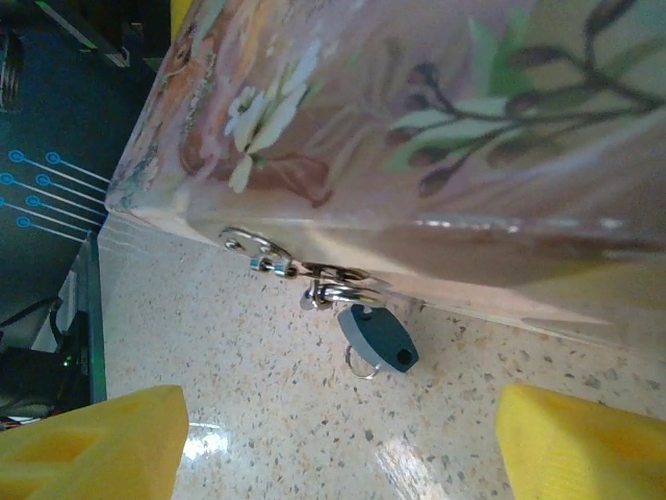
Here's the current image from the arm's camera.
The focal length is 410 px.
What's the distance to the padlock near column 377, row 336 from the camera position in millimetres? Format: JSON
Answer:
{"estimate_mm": 127}
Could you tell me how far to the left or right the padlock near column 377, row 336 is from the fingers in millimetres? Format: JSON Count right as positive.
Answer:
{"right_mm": 12}
